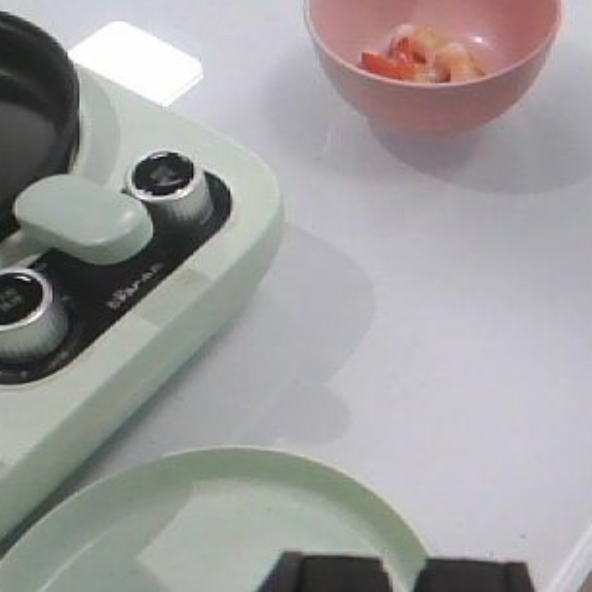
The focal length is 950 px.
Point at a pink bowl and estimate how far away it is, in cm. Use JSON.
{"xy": [509, 28], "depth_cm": 53.7}
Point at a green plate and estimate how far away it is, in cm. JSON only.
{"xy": [136, 571], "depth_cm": 37.9}
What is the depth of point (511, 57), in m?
0.536
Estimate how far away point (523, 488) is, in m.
0.406
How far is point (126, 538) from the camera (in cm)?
38.6
